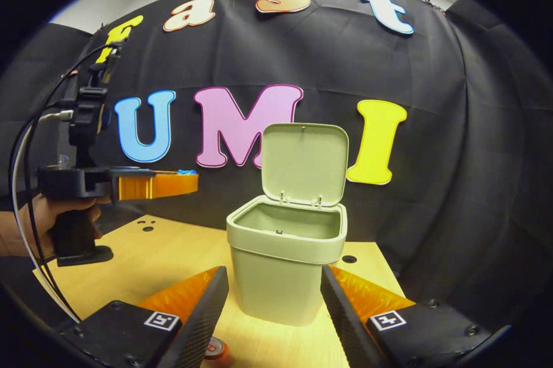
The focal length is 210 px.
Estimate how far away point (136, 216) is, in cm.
82.4
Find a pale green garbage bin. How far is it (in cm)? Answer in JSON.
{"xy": [287, 228], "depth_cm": 51.7}
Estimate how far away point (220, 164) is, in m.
0.67
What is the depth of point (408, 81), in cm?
46.2
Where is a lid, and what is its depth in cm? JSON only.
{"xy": [303, 147], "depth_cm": 43.3}
